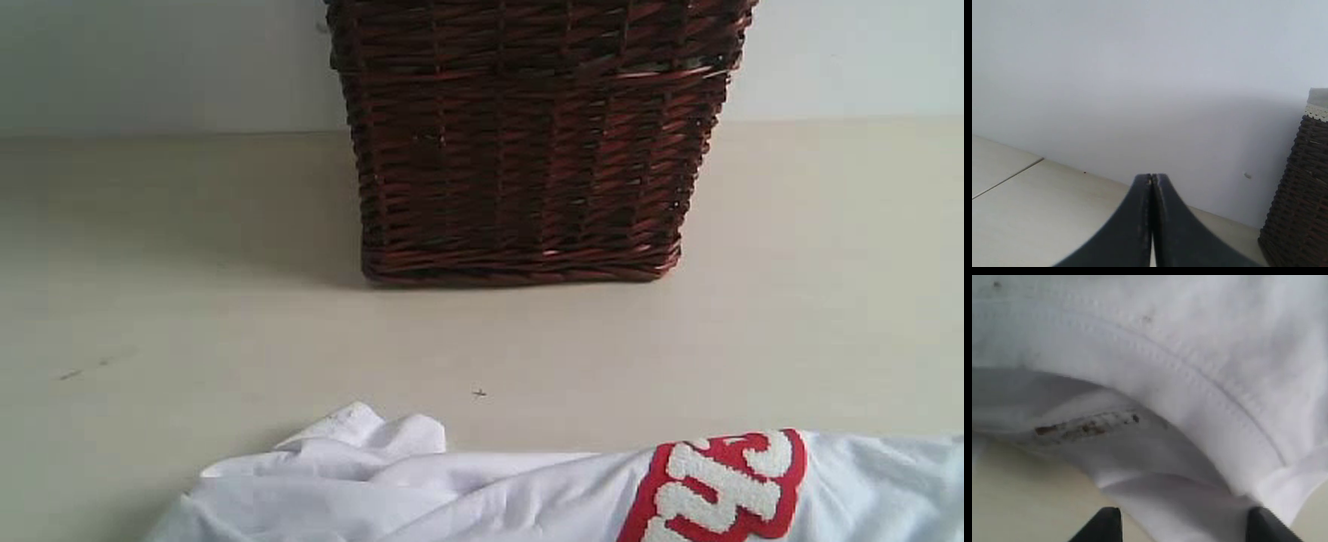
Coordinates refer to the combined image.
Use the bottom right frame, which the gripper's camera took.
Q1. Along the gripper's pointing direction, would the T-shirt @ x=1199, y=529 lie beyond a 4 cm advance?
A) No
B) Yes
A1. A

